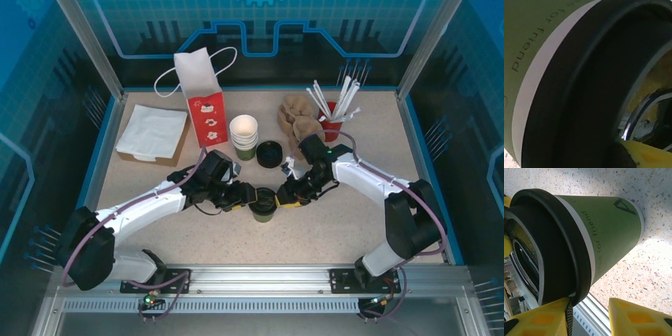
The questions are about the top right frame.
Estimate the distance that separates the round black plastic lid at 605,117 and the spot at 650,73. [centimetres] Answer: 2.3
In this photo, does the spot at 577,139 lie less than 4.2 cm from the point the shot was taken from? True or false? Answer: false
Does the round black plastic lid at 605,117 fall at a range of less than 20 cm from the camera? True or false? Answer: true
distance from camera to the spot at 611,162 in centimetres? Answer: 9.2
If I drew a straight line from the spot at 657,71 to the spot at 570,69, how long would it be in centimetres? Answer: 3.1
